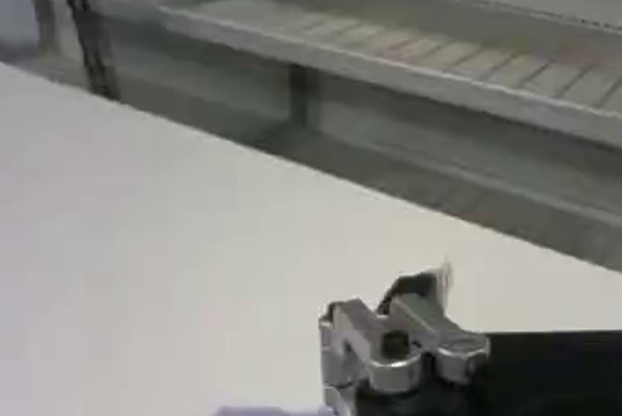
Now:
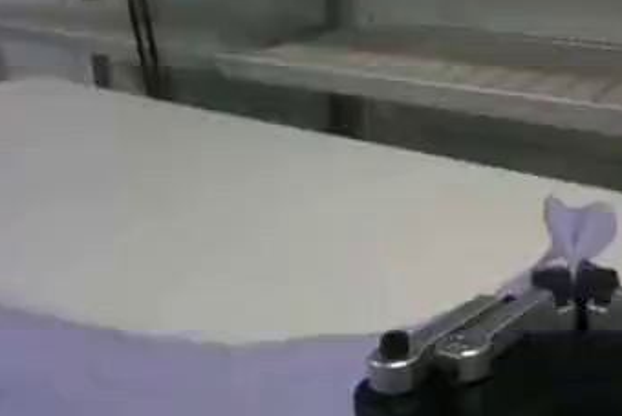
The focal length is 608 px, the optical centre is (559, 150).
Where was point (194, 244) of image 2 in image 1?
[70, 311]
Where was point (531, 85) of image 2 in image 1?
[496, 68]
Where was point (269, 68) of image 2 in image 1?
[217, 26]
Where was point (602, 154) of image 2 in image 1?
[569, 136]
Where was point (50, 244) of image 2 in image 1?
out of view
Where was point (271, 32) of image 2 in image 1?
out of view
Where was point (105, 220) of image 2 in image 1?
out of view
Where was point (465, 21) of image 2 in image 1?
out of view
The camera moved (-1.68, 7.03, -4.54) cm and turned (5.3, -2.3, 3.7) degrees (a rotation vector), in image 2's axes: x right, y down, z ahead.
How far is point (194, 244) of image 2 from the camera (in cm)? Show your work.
In image 1: (70, 311)
Lens distortion: too large to triangulate
Depth ≈ 34.8 cm
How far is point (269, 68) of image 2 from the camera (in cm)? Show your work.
In image 1: (217, 26)
Lens distortion: small
Corrected for the turn = (217, 26) rotated by (-5.3, 2.3, -3.7) degrees = (247, 106)
Parallax in y = 106 - 68 = 38 px
Pixels from centre = 106 - 150 = -44 px
Depth = (focal length · move down - pixels from centre · move ahead) / parallax = (608 · 7.03 - (-44) · (-4.54)) / 38 = (4274.24 - 199.76) / 38 = 4074.48 / 38 = 107.2 cm
